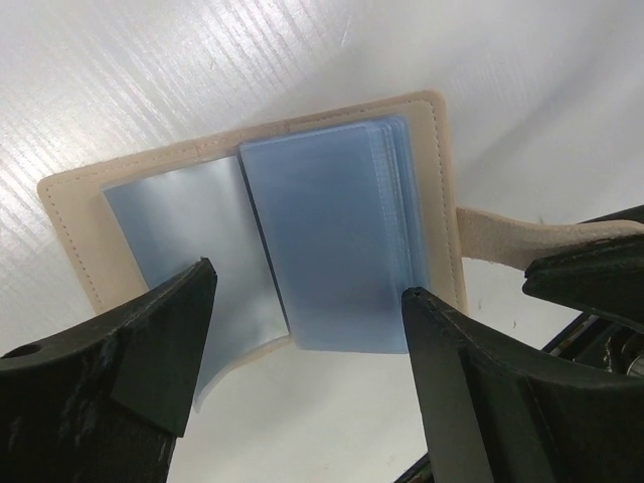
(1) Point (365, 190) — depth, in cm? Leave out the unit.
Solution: 13.7
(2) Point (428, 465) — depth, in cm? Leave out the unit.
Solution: 26.0
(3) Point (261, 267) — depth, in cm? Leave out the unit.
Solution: 17.2
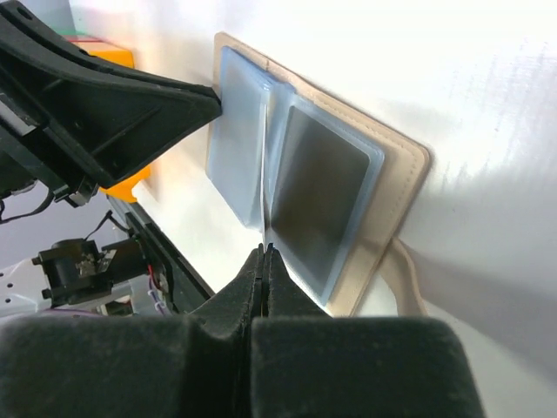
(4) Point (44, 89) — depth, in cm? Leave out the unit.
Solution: 17.3
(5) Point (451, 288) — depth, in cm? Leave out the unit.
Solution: 12.8
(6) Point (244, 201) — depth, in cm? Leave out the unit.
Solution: 21.6
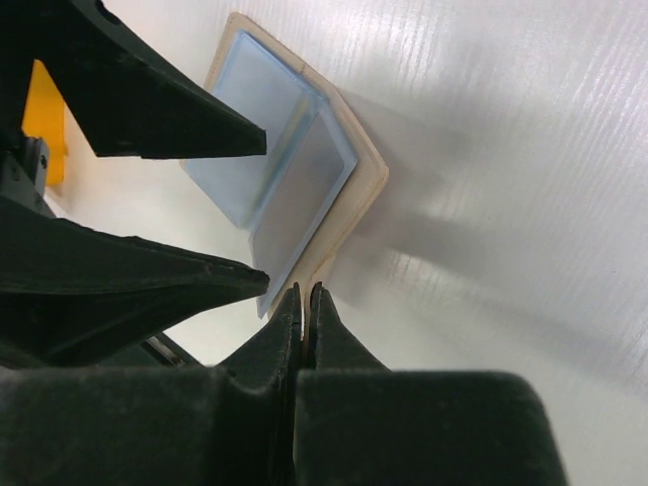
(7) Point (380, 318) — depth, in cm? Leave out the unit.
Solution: 20.8
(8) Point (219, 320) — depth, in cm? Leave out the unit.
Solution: 28.4
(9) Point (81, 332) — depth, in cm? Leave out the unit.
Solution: 12.6
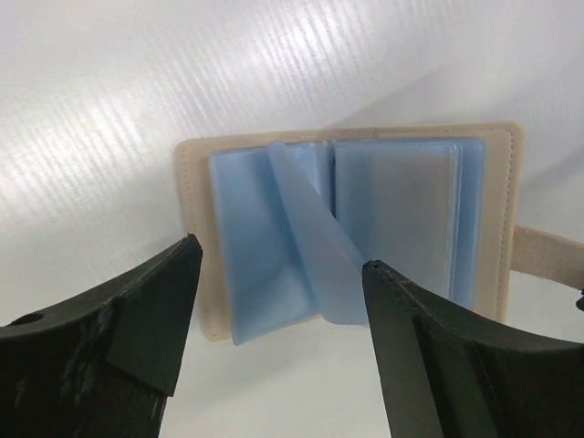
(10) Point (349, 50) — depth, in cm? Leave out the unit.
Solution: 17.0
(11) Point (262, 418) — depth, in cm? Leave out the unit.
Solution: 21.3
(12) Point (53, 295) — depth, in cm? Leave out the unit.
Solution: 16.6
